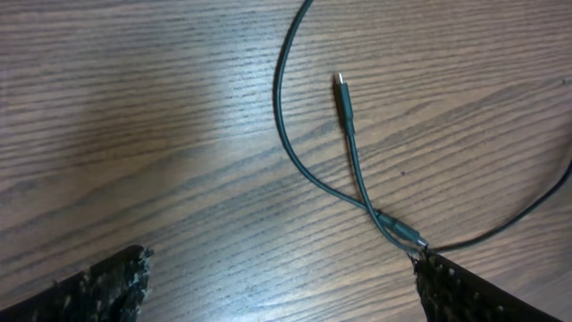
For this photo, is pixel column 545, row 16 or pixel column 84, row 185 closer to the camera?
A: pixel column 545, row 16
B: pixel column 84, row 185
B
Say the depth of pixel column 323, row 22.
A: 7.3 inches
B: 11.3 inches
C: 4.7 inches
A
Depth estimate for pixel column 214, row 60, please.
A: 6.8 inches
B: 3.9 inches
A
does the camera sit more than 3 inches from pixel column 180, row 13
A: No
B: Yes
B
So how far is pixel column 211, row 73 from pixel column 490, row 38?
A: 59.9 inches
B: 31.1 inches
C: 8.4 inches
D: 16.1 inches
C
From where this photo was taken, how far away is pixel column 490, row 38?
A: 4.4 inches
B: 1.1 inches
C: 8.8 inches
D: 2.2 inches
C
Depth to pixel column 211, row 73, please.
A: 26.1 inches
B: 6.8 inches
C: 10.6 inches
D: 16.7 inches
B
